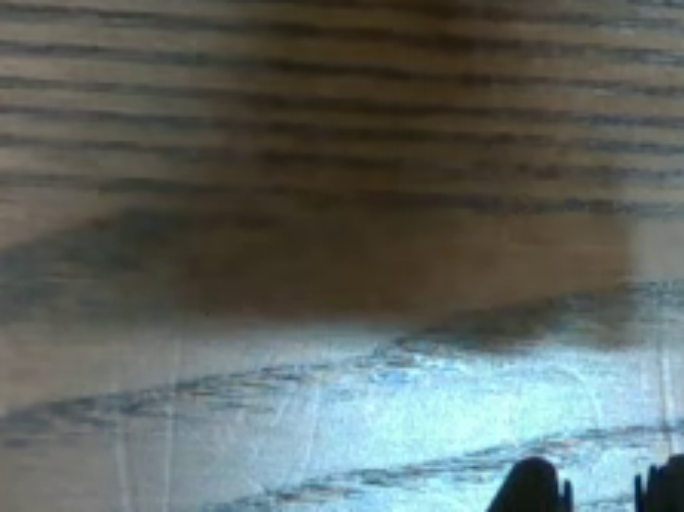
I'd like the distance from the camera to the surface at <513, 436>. approximately 0.116m
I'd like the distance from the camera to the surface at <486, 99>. approximately 0.101m
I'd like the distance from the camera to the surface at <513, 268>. approximately 0.108m
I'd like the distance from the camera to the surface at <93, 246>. approximately 0.113m
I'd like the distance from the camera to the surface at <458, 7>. approximately 0.098m
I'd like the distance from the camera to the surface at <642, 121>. approximately 0.100m
